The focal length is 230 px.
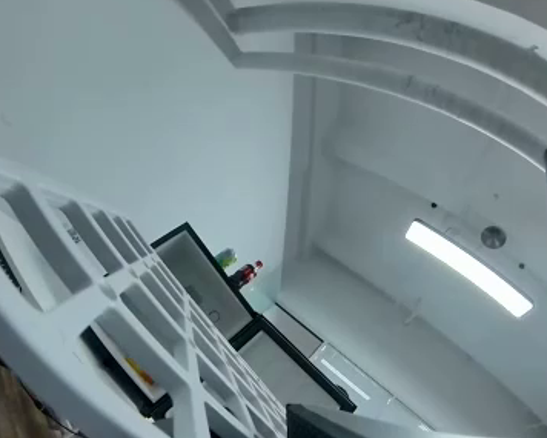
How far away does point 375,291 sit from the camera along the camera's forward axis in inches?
109.35

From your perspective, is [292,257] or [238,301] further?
[292,257]

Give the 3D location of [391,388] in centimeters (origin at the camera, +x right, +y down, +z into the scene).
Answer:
(135.9, 175.3, 196.7)

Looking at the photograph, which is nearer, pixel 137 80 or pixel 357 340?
pixel 137 80

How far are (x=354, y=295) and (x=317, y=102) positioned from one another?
2.207 metres

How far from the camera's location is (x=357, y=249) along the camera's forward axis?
2879 millimetres

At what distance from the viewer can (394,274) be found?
259.0 cm

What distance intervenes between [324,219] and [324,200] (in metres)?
0.284

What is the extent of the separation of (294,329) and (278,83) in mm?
2479

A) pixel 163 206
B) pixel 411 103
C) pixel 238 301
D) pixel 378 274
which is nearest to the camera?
pixel 238 301

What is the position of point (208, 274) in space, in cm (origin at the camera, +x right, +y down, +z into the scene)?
(-22.6, 18.6, 76.5)

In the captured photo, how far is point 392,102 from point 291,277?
224.0 centimetres

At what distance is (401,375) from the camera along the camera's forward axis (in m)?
2.042

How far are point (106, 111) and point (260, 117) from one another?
1020 mm

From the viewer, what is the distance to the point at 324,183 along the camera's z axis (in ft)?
9.040

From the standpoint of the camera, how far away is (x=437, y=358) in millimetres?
2114

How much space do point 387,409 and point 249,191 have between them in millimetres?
2678

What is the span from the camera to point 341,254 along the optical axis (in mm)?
3083

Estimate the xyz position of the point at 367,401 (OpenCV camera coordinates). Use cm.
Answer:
(111.2, 192.7, 195.1)

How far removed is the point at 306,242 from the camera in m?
3.066

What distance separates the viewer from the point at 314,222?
2972mm

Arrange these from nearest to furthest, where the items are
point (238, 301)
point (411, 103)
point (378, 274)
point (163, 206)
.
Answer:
point (238, 301) < point (163, 206) < point (411, 103) < point (378, 274)

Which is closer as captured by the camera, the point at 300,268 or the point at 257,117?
the point at 257,117
